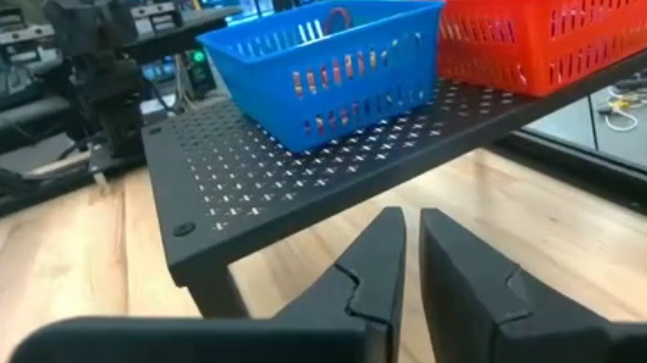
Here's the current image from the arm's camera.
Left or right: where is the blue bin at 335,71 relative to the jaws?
Left

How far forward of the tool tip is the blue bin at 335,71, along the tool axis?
0.133 m

